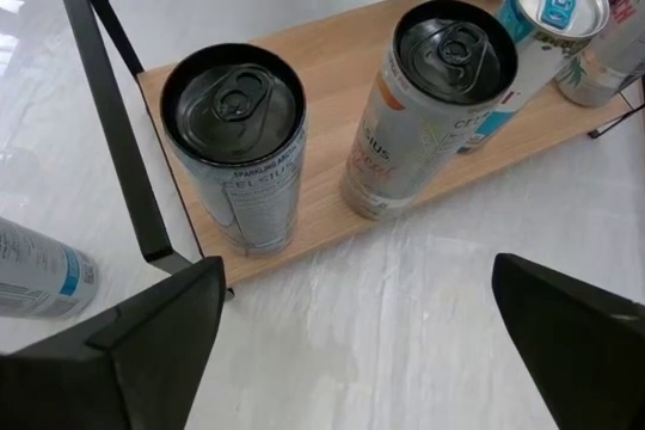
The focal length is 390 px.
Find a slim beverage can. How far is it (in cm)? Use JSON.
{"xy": [449, 65], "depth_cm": 16.2}
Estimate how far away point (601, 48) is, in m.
0.308
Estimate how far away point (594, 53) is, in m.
0.314
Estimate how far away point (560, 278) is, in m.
0.092
